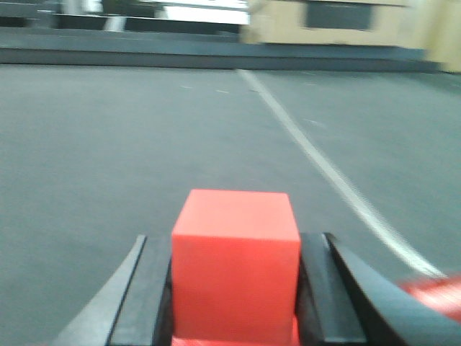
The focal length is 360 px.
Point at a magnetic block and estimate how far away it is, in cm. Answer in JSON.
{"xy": [235, 263], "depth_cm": 9.8}
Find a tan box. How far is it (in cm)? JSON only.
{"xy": [338, 21], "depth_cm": 115.7}
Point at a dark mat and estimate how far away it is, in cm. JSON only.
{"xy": [108, 144], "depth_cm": 63.9}
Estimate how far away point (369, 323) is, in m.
0.078
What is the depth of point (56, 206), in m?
0.473
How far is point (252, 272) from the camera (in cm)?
9.9
